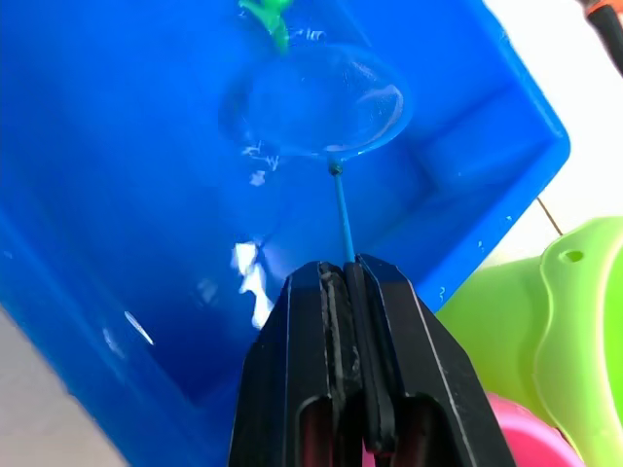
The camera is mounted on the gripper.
Prompt: How far is point (x=377, y=115) from where the picture was taken?
[a] 7.1 in [b] 2.3 in [c] 4.1 in
Response: a

Prompt: How far does the camera sit from point (x=14, y=304)?
[a] 5.4 in [b] 3.0 in
Response: b

Prompt: How far off is point (x=145, y=416) from whoever took this picture?
[a] 3.2 in [b] 1.8 in
Response: a

